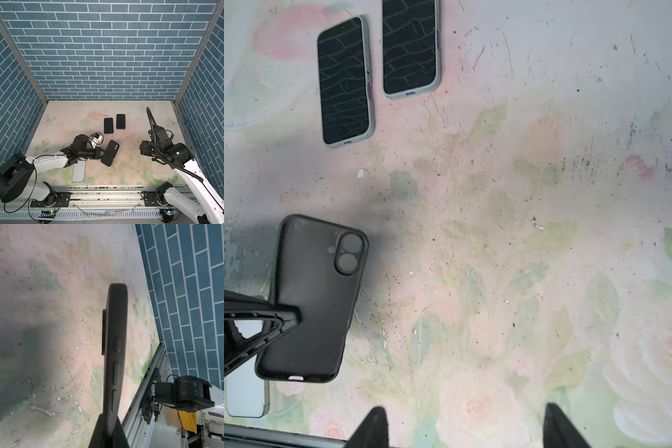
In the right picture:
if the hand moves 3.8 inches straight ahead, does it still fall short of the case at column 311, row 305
yes
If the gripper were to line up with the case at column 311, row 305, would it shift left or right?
left
